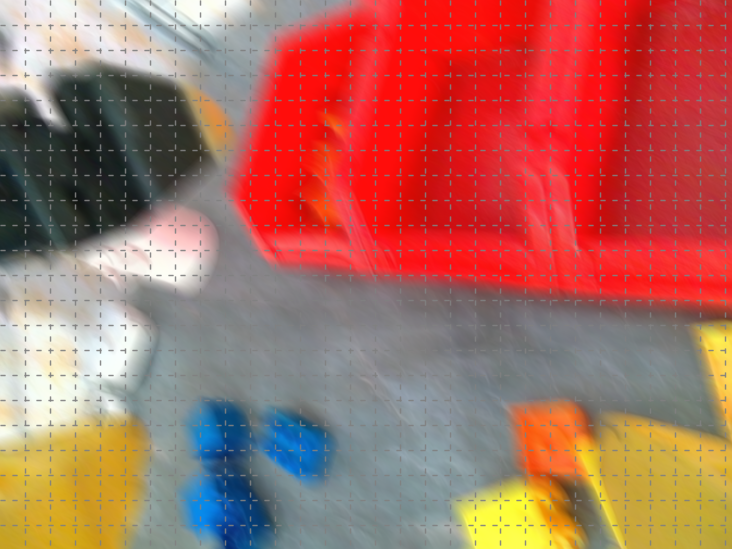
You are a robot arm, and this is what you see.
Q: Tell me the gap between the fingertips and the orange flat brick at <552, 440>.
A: Roughly 159 millimeters.
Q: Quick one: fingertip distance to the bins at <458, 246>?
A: Roughly 164 millimeters.
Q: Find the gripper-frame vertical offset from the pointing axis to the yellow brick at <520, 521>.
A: Down 113 millimeters.
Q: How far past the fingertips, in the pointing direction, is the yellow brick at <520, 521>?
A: Roughly 60 millimeters.
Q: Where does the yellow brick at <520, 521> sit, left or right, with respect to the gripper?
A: Right.
